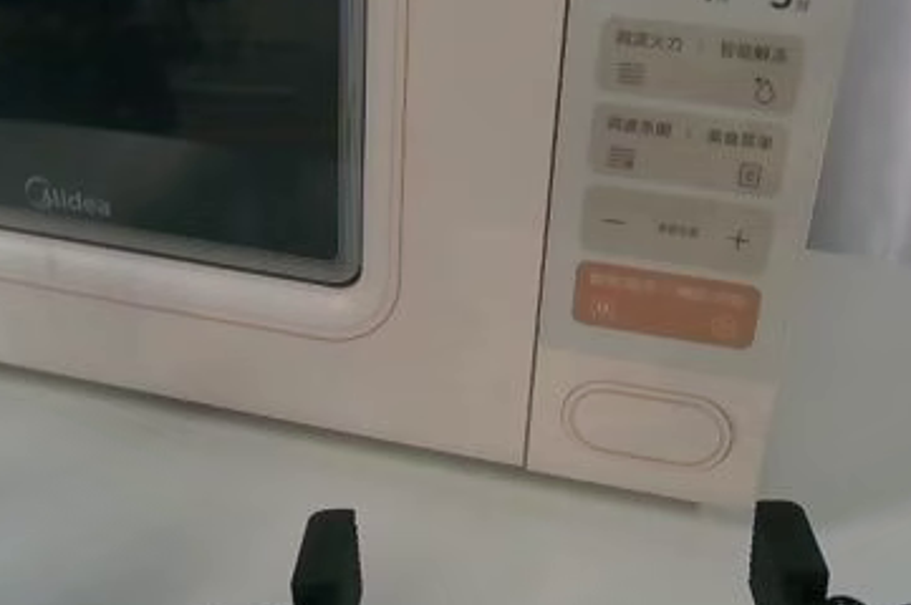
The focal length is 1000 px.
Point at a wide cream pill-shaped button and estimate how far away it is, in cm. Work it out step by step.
Location: (649, 422)
Edge pixels: (565, 412), (729, 437)
Apparent size = √((729 - 565)² + (437 - 412)²) = 166 px
True size ≈ 5.6 cm
Depth = focal length · true size / apparent size = 1000 · 5.6 / 166 = 33.7 cm
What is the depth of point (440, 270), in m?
0.33
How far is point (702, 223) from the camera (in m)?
0.31
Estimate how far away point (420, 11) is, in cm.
30.3
